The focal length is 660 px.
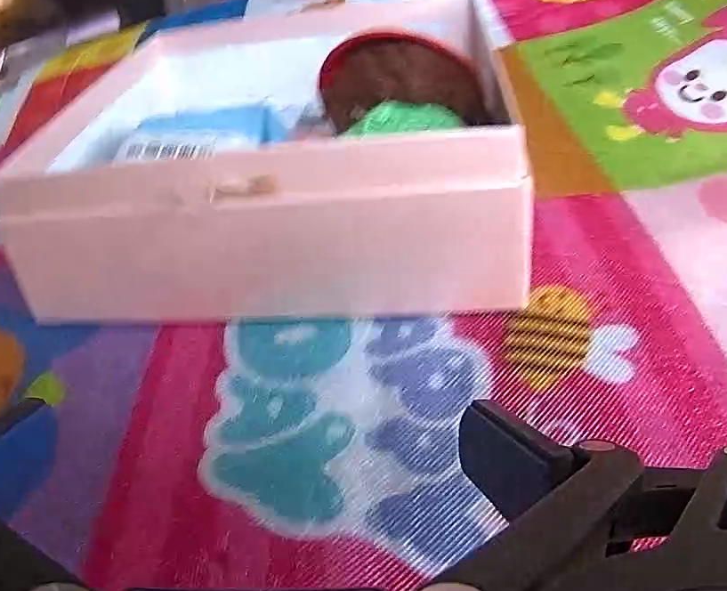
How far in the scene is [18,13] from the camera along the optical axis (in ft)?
6.648

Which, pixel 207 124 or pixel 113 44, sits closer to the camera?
pixel 207 124

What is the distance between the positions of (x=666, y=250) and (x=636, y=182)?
56mm

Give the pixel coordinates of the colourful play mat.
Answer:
(691, 271)

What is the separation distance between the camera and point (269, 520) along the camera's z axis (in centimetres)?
17.5

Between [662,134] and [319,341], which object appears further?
[662,134]

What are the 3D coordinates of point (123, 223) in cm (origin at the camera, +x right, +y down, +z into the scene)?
(-8.5, -2.5, 22.3)

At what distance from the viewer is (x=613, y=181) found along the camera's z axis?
29.3 cm

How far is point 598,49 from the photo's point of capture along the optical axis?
39.7 centimetres

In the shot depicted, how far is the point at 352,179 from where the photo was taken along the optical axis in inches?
8.16

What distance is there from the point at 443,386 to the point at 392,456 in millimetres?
31

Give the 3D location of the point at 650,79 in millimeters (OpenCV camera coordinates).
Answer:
(175, -123, 356)

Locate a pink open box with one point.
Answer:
(282, 218)

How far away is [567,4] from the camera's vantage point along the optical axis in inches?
17.74

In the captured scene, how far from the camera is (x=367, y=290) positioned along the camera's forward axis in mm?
231

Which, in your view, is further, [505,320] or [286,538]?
[505,320]

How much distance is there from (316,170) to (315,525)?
0.107 meters

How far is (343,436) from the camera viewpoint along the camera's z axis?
0.197 meters

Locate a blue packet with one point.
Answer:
(189, 138)
